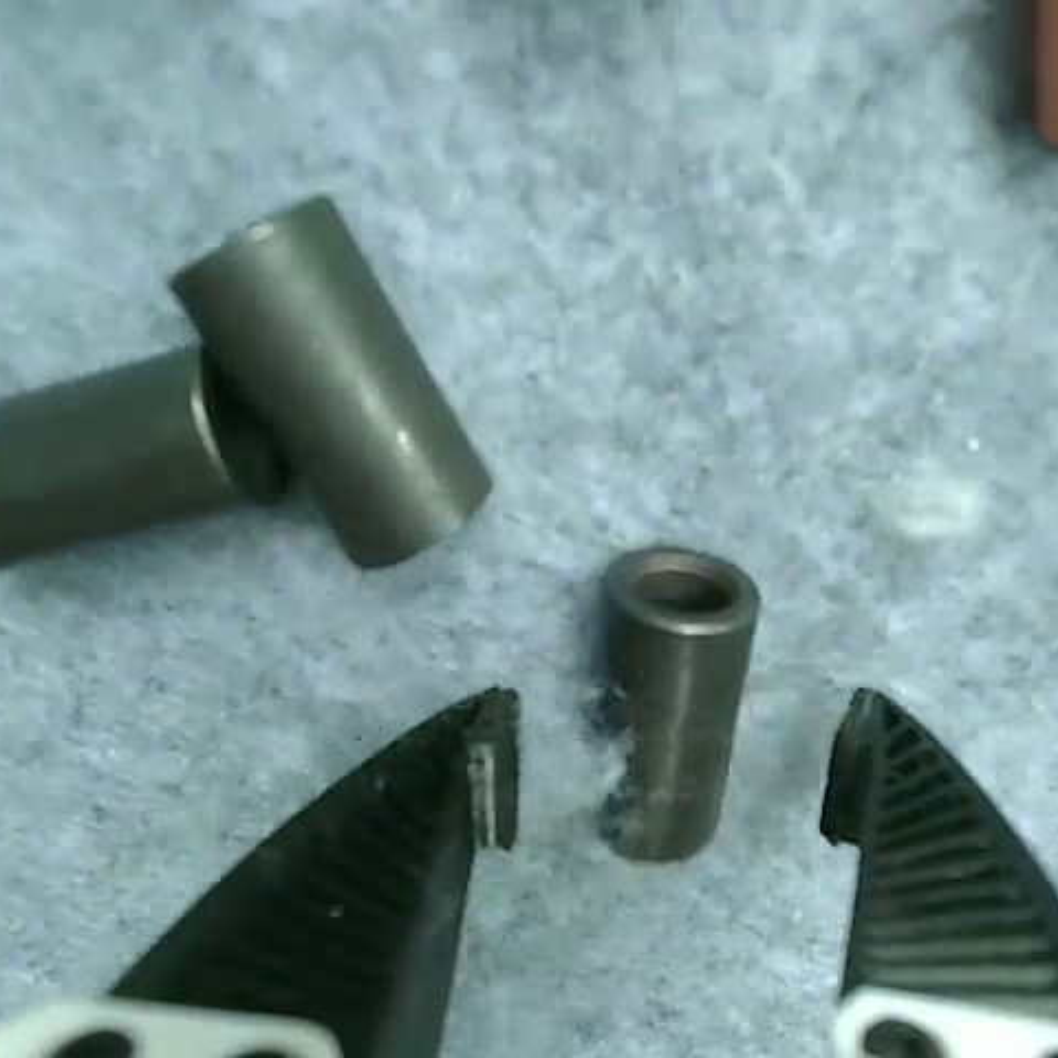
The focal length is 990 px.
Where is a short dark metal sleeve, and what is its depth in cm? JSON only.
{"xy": [684, 640], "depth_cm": 10.4}
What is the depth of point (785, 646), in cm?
12.4
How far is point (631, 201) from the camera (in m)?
0.101
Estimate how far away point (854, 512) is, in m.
0.115
